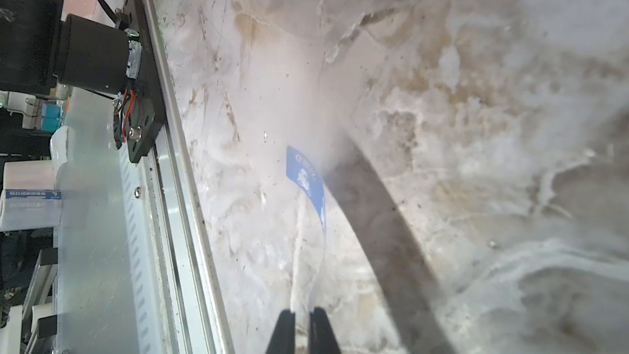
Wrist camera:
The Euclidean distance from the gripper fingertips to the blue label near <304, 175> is 2.5 inches.
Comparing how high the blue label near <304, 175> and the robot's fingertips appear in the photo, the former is higher.
